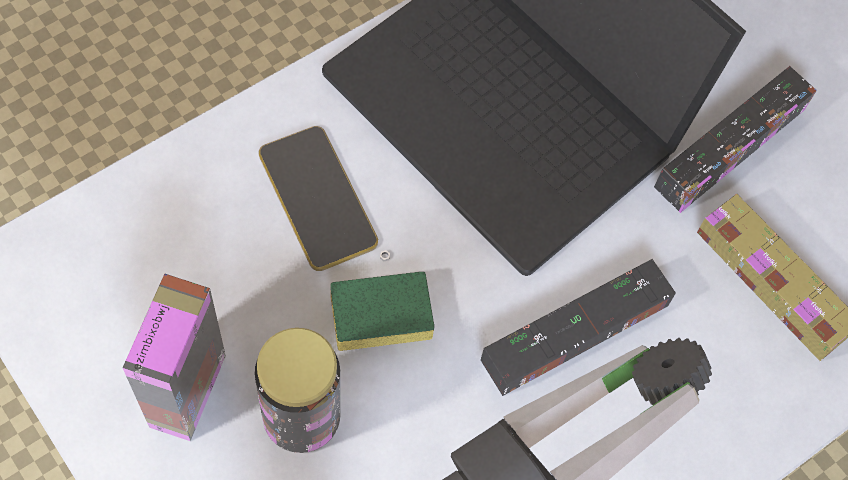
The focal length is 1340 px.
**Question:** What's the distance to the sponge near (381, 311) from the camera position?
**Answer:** Estimated at 1.31m.

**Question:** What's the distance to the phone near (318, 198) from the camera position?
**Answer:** Estimated at 1.38m.

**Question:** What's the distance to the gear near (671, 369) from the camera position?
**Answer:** Estimated at 0.98m.

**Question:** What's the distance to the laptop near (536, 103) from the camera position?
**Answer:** Estimated at 1.44m.

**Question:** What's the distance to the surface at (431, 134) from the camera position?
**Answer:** Estimated at 1.42m.

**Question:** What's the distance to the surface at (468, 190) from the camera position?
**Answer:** Estimated at 1.39m.

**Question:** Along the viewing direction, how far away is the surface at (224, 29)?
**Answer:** The camera is 2.19m from the surface at (224, 29).

